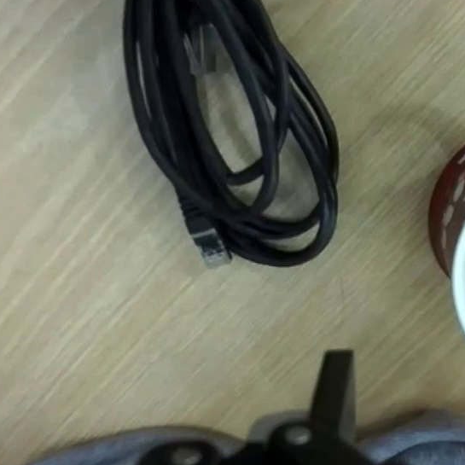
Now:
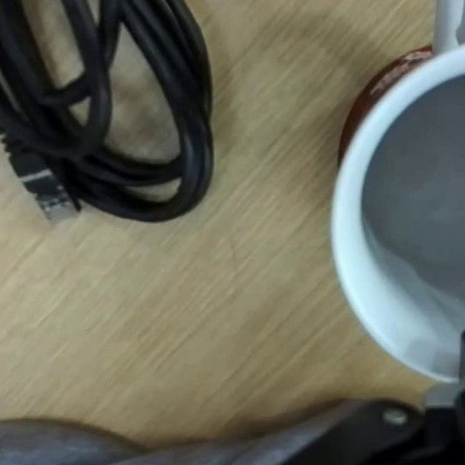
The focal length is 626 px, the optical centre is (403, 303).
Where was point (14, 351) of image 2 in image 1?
[163, 370]
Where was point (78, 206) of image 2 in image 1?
[229, 256]
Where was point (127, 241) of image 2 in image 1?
[259, 281]
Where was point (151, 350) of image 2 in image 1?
[271, 369]
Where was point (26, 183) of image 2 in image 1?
[195, 238]
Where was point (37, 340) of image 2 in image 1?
[182, 360]
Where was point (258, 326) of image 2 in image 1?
[357, 349]
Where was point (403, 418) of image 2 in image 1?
on the gripper
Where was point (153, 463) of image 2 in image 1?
hidden
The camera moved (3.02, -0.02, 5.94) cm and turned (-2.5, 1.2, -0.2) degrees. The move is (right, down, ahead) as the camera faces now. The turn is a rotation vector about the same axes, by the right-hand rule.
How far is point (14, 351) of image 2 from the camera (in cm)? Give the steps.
Same point in image 1: (163, 370)
Lens distortion: small
Without the rotation = (163, 370) rotated by (2.5, -1.2, 0.2) degrees = (149, 342)
Parallax in x = 149 - 14 = 135 px
Pixels from centre = 149 - 403 = -254 px
Depth = (focal length · move right - pixels from centre · move ahead) / parallax = (626 · 3.02 - (-254) · 5.94) / 135 = (1890.52 - (-1508.76)) / 135 = 3399.28 / 135 = 25.2 cm
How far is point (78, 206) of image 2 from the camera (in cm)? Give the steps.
Same point in image 1: (229, 256)
Lens distortion: small
Without the rotation = (229, 256) rotated by (2.5, -1.2, 0.2) degrees = (214, 227)
Parallax in x = 214 - 78 = 136 px
Pixels from centre = 214 - 403 = -189 px
Depth = (focal length · move right - pixels from centre · move ahead) / parallax = (626 · 3.02 - (-189) · 5.94) / 136 = (1890.52 - (-1122.66)) / 136 = 3013.18 / 136 = 22.2 cm
